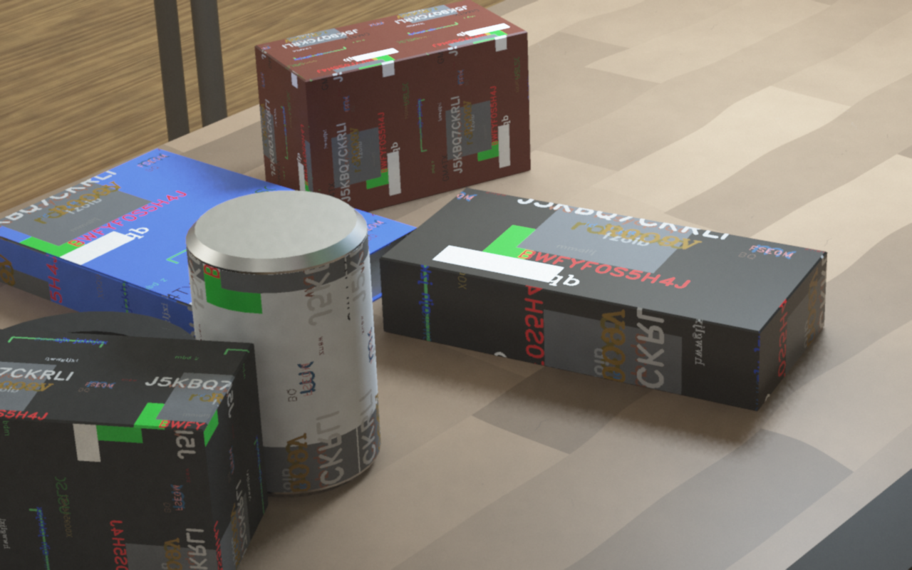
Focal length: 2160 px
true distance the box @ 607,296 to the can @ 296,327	6.6 in
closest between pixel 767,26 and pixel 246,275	Pixel 246,275
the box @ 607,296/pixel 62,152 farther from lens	Pixel 62,152
